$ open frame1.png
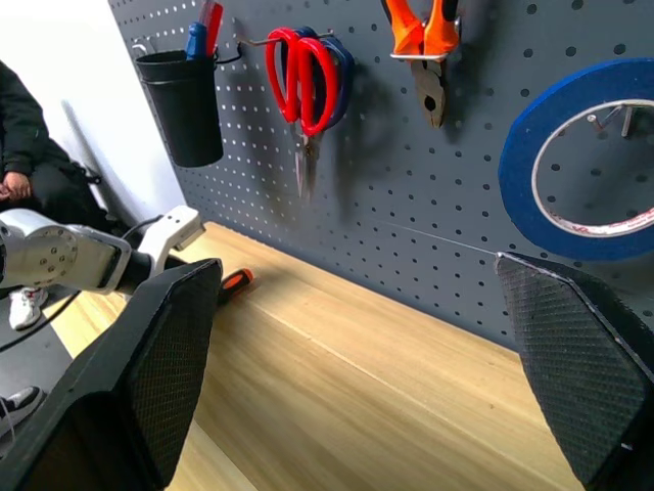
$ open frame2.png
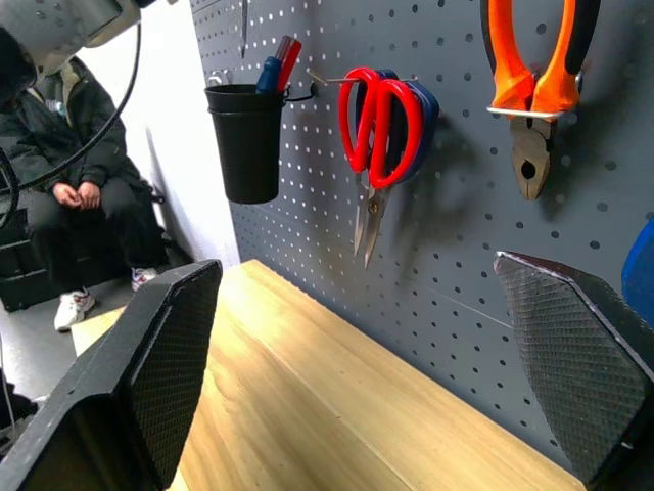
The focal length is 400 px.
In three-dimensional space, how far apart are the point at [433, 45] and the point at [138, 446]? 31.9 centimeters
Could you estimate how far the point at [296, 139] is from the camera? 49.4 centimeters
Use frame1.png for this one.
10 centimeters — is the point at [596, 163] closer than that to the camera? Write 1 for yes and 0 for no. 0
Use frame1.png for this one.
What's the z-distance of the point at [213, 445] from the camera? 36.9 centimeters
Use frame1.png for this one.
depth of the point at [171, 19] 52.4 centimeters
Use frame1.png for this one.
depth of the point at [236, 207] 67.4 centimeters
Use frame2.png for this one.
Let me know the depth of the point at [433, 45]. 30.0 centimeters
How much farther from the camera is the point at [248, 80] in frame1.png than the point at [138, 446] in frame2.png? 41.3 centimeters
